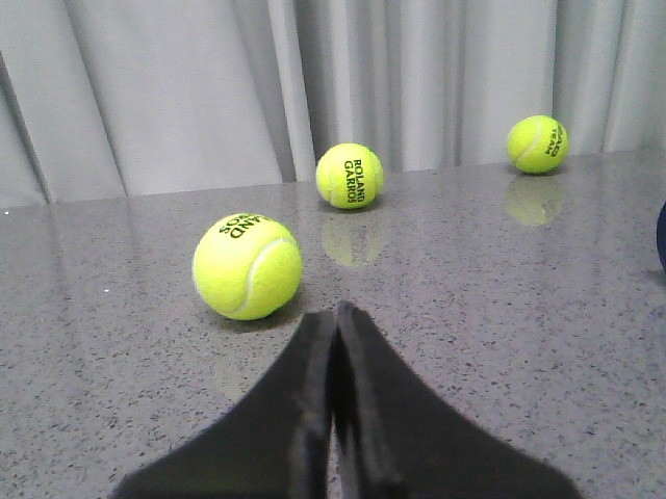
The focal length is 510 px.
Input: With the gripper opened to 4 cm, will the tennis ball at (246, 262) fit between the fingers? Answer yes or no.
Output: no
